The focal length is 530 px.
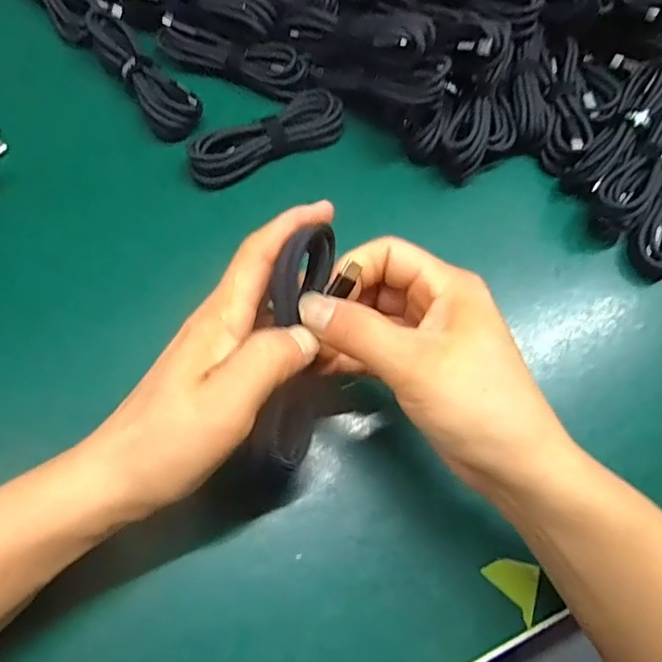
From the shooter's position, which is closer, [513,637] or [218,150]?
[513,637]

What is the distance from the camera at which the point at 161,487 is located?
0.195 m

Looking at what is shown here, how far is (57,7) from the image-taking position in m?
0.396

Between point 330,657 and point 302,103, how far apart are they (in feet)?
1.104

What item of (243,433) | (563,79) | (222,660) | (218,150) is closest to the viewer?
(243,433)

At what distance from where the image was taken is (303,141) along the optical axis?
365mm

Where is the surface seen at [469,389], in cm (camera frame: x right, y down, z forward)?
(5.2, 2.2, 19.8)

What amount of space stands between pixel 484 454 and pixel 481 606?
0.115 m

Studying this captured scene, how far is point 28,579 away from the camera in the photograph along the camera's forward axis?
203 millimetres

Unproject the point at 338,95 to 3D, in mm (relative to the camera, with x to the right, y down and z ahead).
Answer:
(5, -166, 375)

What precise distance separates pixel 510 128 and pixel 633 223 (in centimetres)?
10.4

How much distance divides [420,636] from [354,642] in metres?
0.032

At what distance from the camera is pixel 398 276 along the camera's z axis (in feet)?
0.774

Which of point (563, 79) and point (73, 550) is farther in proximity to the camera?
point (563, 79)

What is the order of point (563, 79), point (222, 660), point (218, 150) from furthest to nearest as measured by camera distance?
point (563, 79) → point (218, 150) → point (222, 660)

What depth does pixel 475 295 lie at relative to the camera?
0.724 ft

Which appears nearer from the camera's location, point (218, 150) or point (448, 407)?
point (448, 407)

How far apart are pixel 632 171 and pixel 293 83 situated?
239mm

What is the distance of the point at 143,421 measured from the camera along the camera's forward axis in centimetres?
19.8

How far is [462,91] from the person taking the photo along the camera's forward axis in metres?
0.368

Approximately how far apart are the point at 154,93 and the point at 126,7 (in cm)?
10.9

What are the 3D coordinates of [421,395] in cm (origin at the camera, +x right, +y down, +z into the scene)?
(3.5, 2.5, 20.3)

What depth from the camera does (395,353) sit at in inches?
8.08
